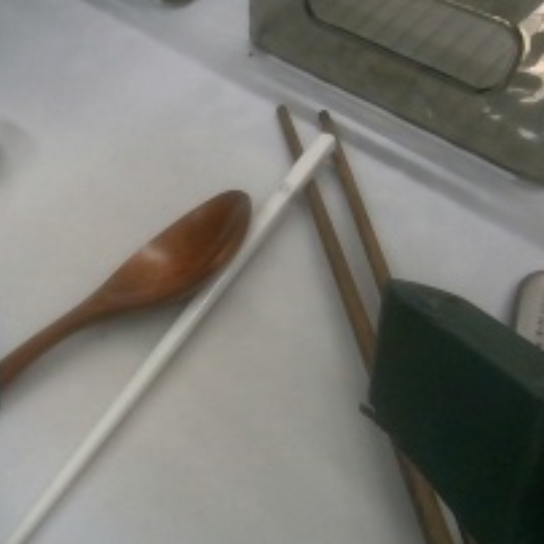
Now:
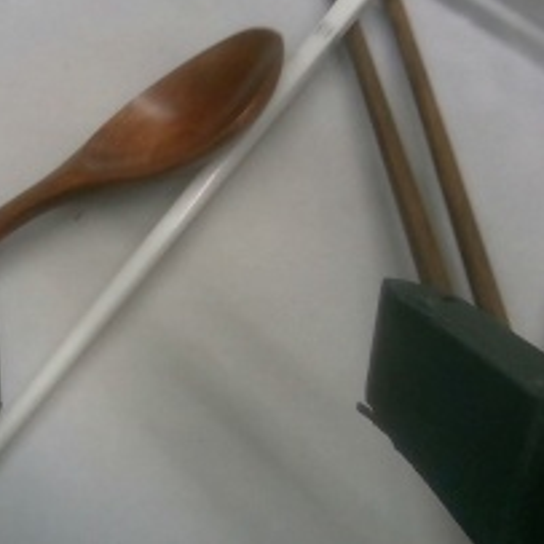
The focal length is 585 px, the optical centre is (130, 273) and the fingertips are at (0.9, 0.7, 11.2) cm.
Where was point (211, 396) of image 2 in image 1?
[209, 475]
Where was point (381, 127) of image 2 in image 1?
[334, 258]
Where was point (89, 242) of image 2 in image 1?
[111, 356]
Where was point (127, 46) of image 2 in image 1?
[140, 207]
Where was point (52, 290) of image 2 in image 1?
[83, 395]
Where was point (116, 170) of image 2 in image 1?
[130, 299]
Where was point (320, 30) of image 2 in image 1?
[281, 189]
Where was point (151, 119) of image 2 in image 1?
[156, 260]
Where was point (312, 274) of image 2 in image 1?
[285, 374]
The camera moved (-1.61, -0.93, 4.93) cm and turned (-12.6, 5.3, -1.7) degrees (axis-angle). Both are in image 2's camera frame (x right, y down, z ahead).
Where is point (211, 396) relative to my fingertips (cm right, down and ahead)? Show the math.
Same point in image 1: (209, 475)
Lens distortion: small
Corrected for the turn = (209, 475) rotated by (12.6, -5.3, 1.7) degrees = (148, 339)
Shift in x = 148 − 211 = -63 px
Pixels from centre = 148 − 130 = 18 px
Depth = (focal length × move right − pixels from centre × move ahead) / shift = (585 × (-1.61) − 18 × 4.93) / (-63) = (-941.85 − 88.74) / (-63) = -1030.59 / (-63) = 16.4 cm
Right of the camera = (x − centre x) × depth / focal length = (211 − 130) × 16.4 / 585 = 2.3 cm
Down from the camera = (y − centre y) × depth / focal length = (396 − 273) × 16.4 / 585 = 3.4 cm
Offset = (right, down, depth) − fingertips = (2.3, 3.4, 16.4) − (0.9, 0.7, 11.2) = (1.4, 2.7, 5.2) cm
Is that point where the fingertips would close? no
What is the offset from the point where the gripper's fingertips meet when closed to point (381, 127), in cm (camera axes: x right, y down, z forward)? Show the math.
Same point in image 1: (334, 258)
Lens distortion: small
Corrected for the turn = (334, 258) rotated by (12.6, -5.3, 1.7) degrees = (282, 134)
Shift in x = 282 − 381 = -99 px
Pixels from centre = 282 − 130 = 152 px
Depth = (focal length × move right − pixels from centre × move ahead) / shift = (585 × (-1.61) − 152 × 4.93) / (-99) = (-941.85 − 749.36) / (-99) = -1691.21 / (-99) = 17.1 cm
Right of the camera = (x − centre x) × depth / focal length = (381 − 130) × 17.1 / 585 = 7.3 cm
Down from the camera = (y − centre y) × depth / focal length = (127 − 273) × 17.1 / 585 = -4.3 cm
Offset = (right, down, depth) − fingertips = (7.3, -4.3, 17.1) − (0.9, 0.7, 11.2) = (6.4, -5.0, 5.9) cm
Is that point where the fingertips would close? no
